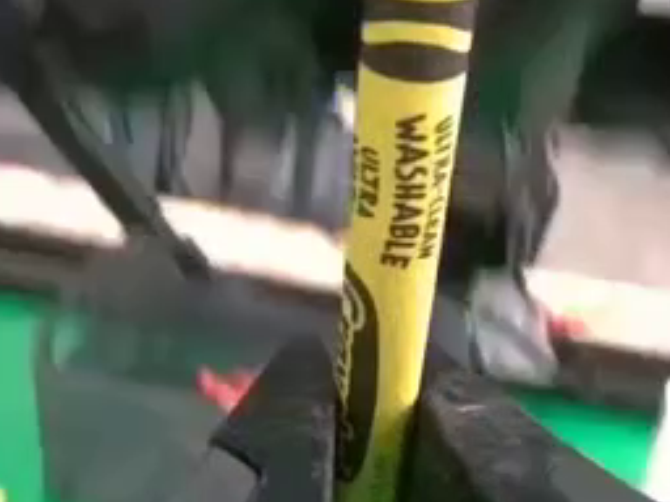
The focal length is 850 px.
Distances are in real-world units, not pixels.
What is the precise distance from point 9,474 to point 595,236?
9.017 feet

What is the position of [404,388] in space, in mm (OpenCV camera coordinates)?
(7, 14, 89)

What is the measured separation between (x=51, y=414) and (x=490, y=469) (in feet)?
1.044

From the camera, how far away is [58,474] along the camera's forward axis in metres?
0.374

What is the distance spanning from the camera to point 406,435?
0.300ft

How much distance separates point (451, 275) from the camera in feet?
1.709

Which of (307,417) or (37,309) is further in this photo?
(37,309)

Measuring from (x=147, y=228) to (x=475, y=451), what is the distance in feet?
1.443

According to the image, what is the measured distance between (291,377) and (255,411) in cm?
1.1

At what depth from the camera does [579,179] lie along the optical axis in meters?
3.453

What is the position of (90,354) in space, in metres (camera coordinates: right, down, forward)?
(-0.127, 0.053, 0.438)

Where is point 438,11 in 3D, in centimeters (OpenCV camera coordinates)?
(0.8, -1.9, 6.8)

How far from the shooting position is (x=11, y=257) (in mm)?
551

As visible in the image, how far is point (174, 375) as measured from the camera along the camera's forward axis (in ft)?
1.605

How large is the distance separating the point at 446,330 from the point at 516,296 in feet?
0.231

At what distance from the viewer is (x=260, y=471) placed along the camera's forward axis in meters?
0.071

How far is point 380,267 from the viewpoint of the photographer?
0.264 feet

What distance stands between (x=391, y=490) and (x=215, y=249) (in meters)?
0.553

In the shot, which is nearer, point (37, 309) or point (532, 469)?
point (532, 469)

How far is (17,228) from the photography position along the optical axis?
579mm
